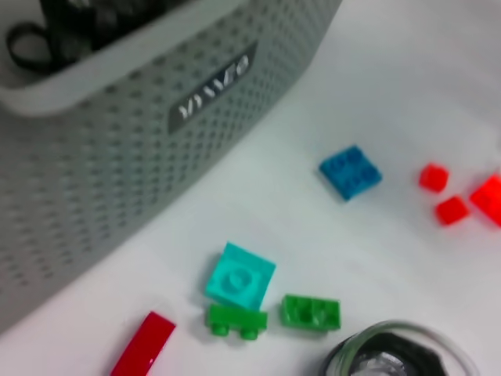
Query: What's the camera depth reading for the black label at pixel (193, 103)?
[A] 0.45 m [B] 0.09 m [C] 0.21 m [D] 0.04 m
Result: [C]
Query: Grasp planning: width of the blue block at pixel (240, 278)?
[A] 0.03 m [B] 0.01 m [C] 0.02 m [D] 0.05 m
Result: [A]
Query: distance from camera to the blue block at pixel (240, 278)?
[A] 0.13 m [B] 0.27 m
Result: [B]
